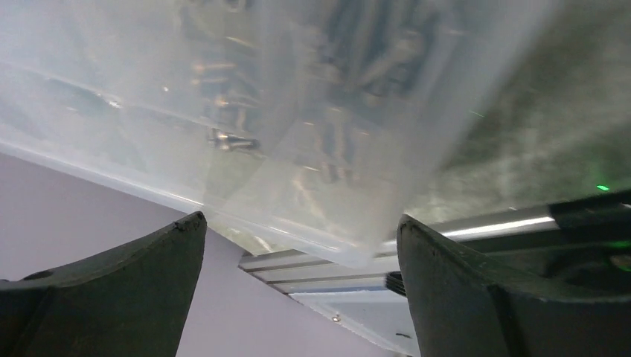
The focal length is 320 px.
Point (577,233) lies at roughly 145 millimetres from the camera.
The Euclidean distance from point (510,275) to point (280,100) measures 106 millimetres.
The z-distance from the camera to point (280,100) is 140 millimetres.
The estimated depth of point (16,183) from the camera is 232 millimetres.
